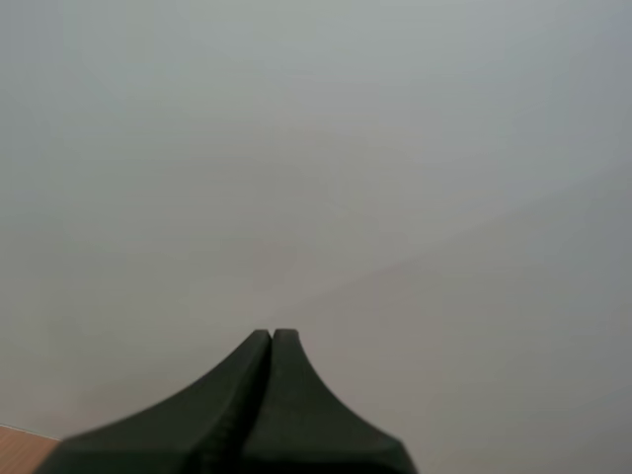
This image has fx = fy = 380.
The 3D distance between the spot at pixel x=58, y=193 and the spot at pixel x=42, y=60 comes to 4.4 in.
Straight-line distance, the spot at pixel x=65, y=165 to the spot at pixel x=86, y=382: 10.0 in.
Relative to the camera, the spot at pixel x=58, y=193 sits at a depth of 13.7 in.
